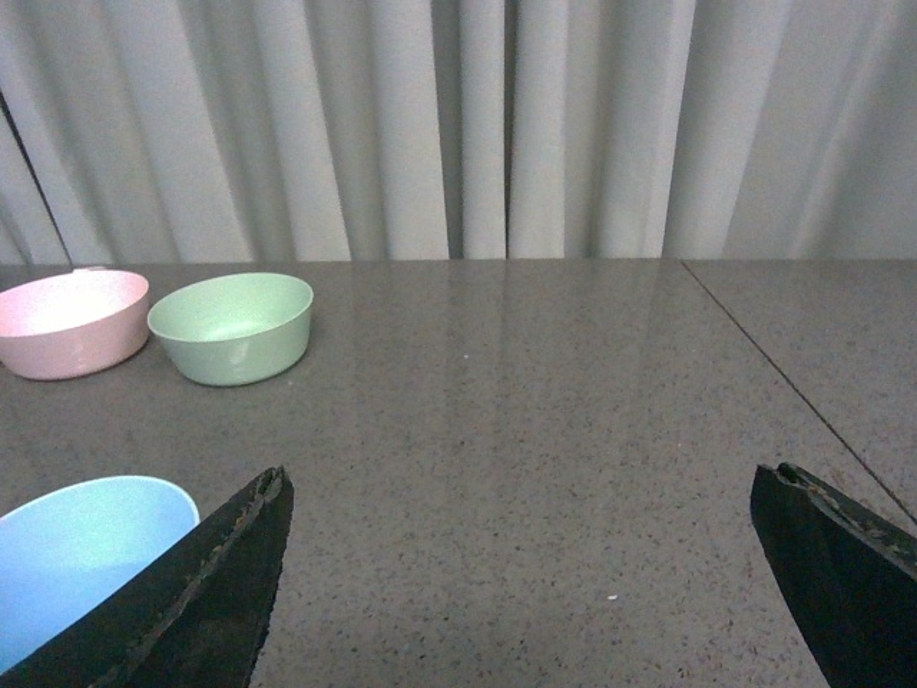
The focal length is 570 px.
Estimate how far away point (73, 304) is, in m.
0.487
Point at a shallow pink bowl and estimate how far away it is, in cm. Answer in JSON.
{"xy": [96, 323], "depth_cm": 41.1}
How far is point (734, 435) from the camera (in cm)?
36.1
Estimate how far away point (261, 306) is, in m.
0.490
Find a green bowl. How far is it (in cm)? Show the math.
Pixel: (255, 337)
Opposite edges: (162, 342), (309, 317)
Span in the image = sqrt((309 - 162)**2 + (342 - 317)**2) = 149 px
Real span ~ 10.1 cm
Distance = focal length * real span / span in the image = 570 * 10.1 / 149 = 38.6 cm
